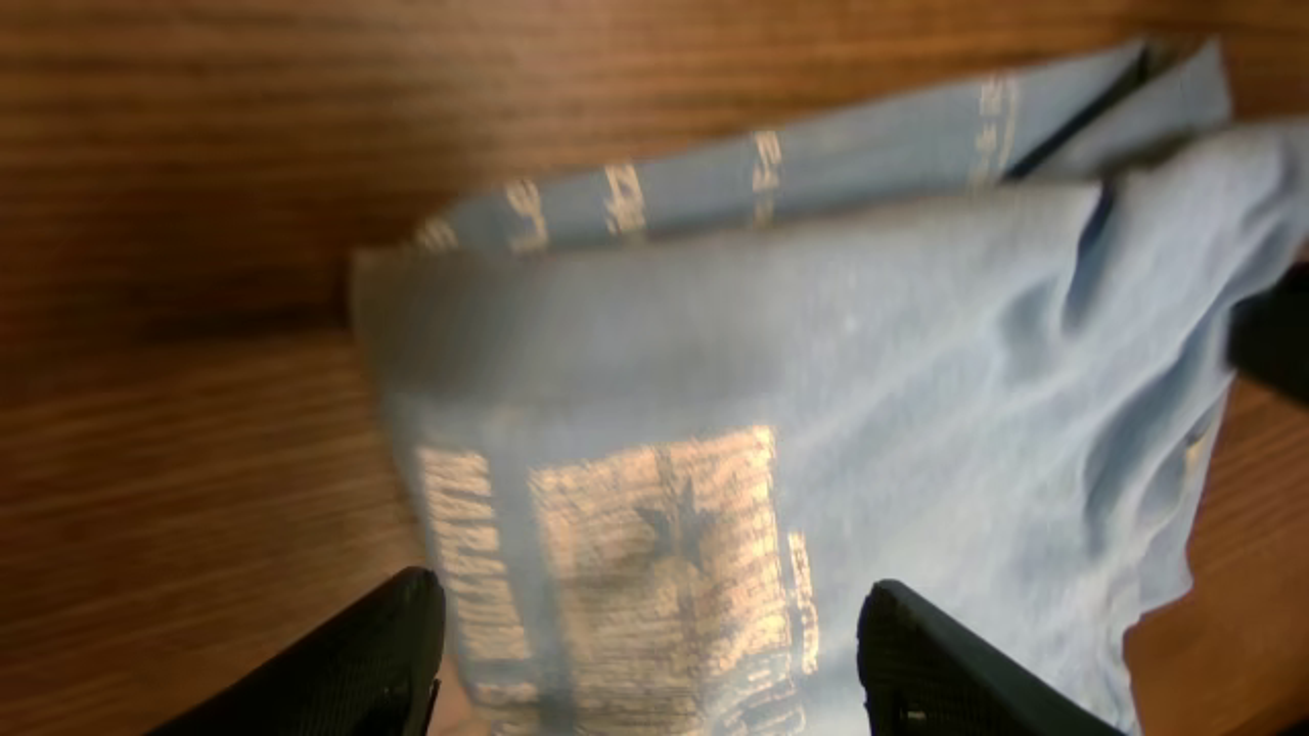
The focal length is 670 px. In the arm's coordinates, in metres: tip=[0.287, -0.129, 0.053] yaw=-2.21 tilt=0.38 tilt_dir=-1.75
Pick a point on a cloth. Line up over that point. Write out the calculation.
Cloth: pixel (729, 422)
Spot straight below the gripper: (577, 473)
Error right in the image ≈ 0.033 m
Error up in the image ≈ 0.007 m
Image right, in the arm's axes = (cos(yaw), sin(yaw)) = (cos(-2.21), sin(-2.21)) = (-0.597, -0.803)
Image up, in the arm's axes = (-sin(yaw), cos(yaw)) = (0.803, -0.597)
Move = error right × image right + error up × image up = 0.033 × (-0.597, -0.803) + 0.007 × (0.803, -0.597) = (-0.014, -0.031) m
Target = tip + move = (0.287, -0.129) + (-0.014, -0.031) = (0.273, -0.160) m
Distance to move = √((-0.014)² + (-0.031)²) = 0.034 m
Lined up before moving (within 0.02 m)? 0.034 ≥ 0.02, so no
